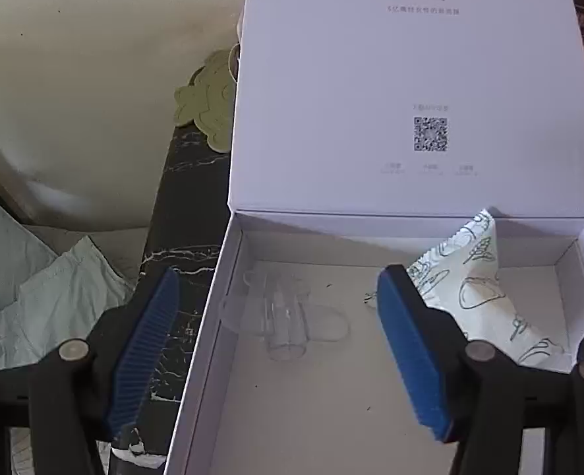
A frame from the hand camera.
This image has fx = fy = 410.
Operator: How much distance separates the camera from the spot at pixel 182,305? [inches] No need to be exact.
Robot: 10 inches
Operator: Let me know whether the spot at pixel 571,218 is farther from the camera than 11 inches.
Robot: no
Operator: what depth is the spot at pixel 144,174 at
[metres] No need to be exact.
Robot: 0.61 metres
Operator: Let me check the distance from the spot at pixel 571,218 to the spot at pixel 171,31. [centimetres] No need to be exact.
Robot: 43 centimetres
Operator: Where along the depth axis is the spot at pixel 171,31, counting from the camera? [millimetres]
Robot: 402 millimetres
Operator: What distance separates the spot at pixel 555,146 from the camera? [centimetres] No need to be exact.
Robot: 20 centimetres
